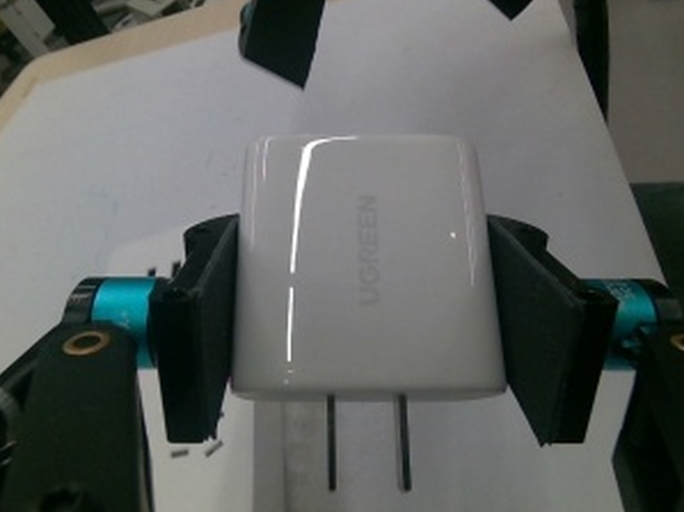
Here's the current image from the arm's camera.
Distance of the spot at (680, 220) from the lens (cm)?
32.3 cm.
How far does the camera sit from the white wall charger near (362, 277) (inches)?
3.1 in.
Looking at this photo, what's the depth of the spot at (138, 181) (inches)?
13.7 in.
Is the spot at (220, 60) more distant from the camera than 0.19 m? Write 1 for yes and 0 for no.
1
